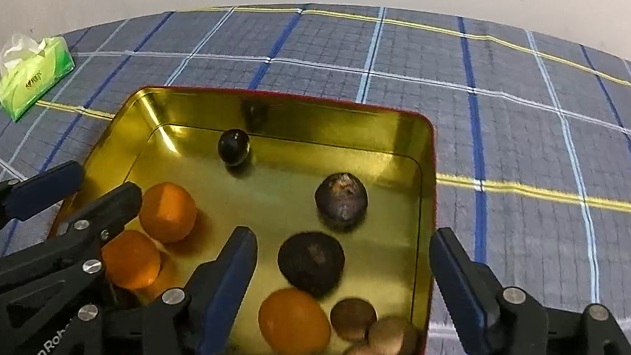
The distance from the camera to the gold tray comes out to 25.2 cm.
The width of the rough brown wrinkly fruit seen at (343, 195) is 3.2 cm.
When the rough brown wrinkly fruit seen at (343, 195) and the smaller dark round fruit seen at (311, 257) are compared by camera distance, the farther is the rough brown wrinkly fruit.
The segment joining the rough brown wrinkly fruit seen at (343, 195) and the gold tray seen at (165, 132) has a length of 17.4 cm.
